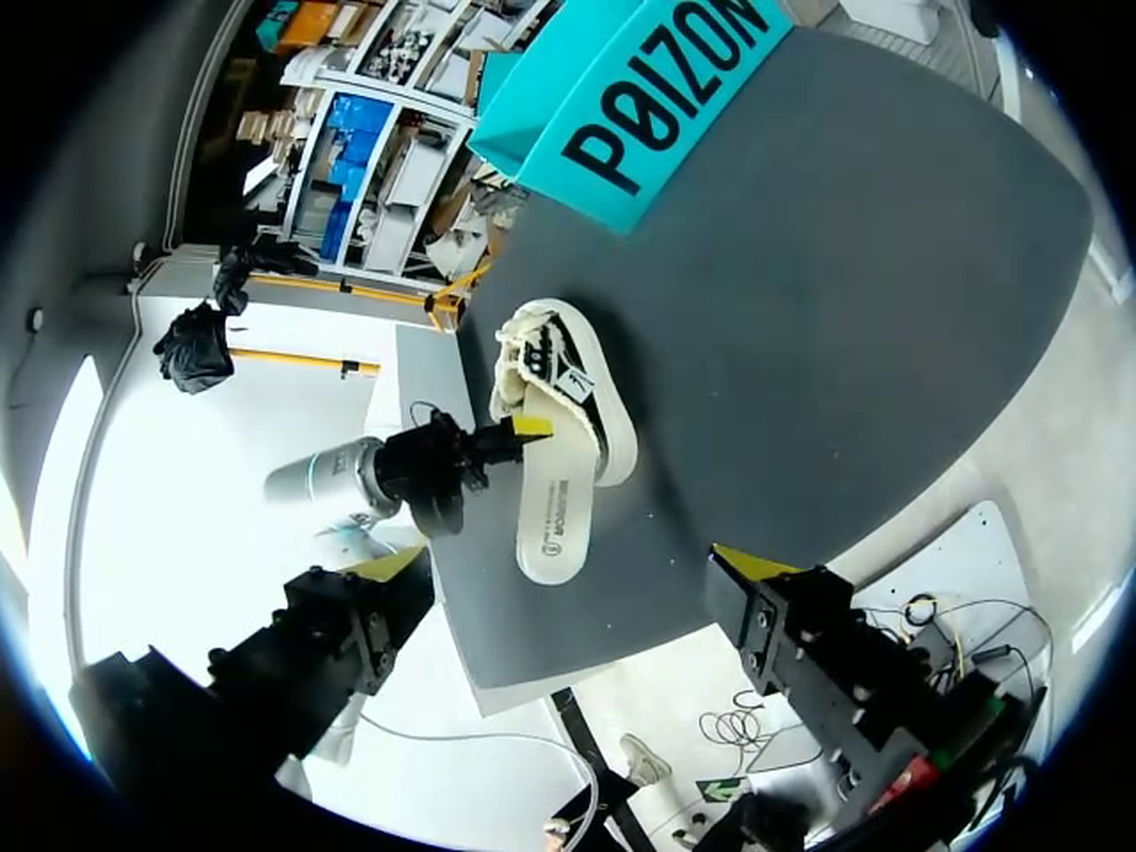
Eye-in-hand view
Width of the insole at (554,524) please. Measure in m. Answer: The physical width of the insole at (554,524) comes out to 0.067 m.
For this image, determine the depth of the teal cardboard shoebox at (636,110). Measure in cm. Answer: The range from the camera to the teal cardboard shoebox at (636,110) is 26.8 cm.
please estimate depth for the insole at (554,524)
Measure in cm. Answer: The insole at (554,524) appears at a camera distance of 32.5 cm.
